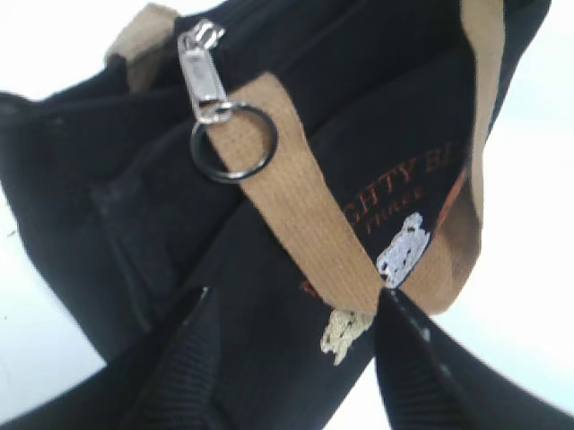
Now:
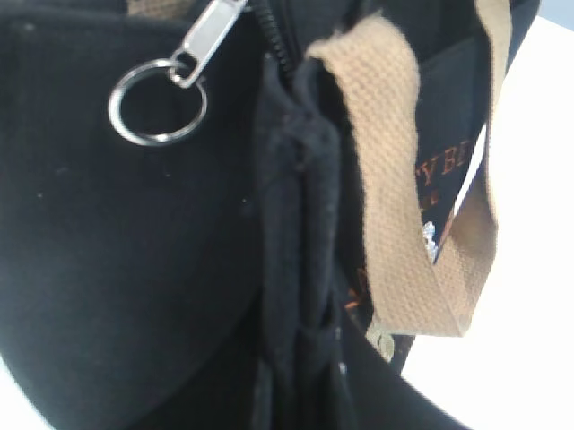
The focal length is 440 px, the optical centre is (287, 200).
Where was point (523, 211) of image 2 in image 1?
[530, 184]
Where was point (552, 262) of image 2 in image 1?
[557, 232]
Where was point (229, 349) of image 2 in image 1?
on the gripper
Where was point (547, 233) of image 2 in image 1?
[553, 204]
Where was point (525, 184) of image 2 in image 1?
[534, 156]
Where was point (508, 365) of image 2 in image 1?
[505, 330]
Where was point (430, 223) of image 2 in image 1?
[416, 213]
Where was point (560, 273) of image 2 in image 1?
[563, 243]
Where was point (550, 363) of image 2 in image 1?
[546, 327]
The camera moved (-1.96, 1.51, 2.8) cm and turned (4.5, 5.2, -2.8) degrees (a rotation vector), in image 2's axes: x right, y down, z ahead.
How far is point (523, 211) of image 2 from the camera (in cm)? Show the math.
In image 1: (530, 184)
Lens distortion: small
With the camera's turn undone = (530, 184) rotated by (-4.5, -5.2, 2.8) degrees = (480, 229)
Shift in x = 480 - 523 = -43 px
Pixels from centre = 480 - 287 = 193 px
Depth = (focal length * move right - pixels from centre * move ahead) / shift = (440 * (-1.96) - 193 * 2.8) / (-43) = (-862.4 - 540.4) / (-43) = -1402.8 / (-43) = 32.6 cm
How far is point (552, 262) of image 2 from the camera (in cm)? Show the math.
In image 1: (557, 232)
Lens distortion: small
With the camera's turn undone = (557, 232) rotated by (-4.5, -5.2, 2.8) degrees = (504, 276)
Shift in x = 504 - 552 = -48 px
Pixels from centre = 504 - 287 = 217 px
Depth = (focal length * move right - pixels from centre * move ahead) / shift = (440 * (-1.96) - 217 * 2.8) / (-48) = (-862.4 - 607.6) / (-48) = -1470 / (-48) = 30.6 cm
